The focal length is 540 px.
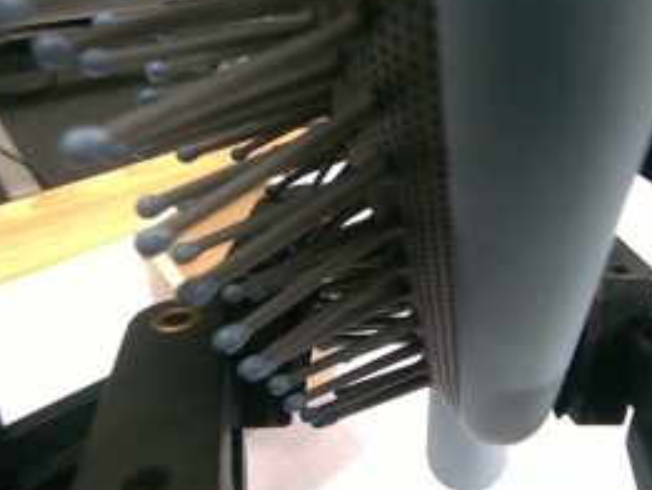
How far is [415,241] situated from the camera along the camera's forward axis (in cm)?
6.5

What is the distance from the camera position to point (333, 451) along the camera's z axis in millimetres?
297

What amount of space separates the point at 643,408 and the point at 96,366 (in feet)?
1.017

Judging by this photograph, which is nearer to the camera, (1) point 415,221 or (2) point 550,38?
(2) point 550,38

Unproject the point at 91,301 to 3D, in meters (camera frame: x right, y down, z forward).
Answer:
(-0.146, 0.036, 0.357)

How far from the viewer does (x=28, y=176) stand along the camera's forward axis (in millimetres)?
1394

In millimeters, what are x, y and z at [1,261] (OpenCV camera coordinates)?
(-222, 12, 397)

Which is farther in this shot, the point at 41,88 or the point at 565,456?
the point at 41,88

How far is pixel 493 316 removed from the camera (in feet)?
0.204

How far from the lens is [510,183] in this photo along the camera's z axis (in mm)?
48

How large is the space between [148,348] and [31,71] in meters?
1.957

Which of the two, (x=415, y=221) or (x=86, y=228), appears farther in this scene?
(x=86, y=228)

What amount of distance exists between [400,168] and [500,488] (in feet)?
0.929

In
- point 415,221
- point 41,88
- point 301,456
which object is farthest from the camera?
point 41,88

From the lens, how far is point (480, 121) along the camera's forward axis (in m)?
0.046

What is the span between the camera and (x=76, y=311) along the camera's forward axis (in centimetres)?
35.1

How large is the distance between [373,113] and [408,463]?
0.276m

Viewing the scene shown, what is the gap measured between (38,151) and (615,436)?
1.538 metres

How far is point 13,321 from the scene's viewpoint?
1.123 ft

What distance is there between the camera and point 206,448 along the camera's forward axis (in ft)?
0.190

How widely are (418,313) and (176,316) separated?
36 millimetres

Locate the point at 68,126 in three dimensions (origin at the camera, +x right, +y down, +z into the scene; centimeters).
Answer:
(-70.4, -32.7, 158.9)

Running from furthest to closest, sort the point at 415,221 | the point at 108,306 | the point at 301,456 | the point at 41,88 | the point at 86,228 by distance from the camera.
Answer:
the point at 41,88, the point at 86,228, the point at 108,306, the point at 301,456, the point at 415,221
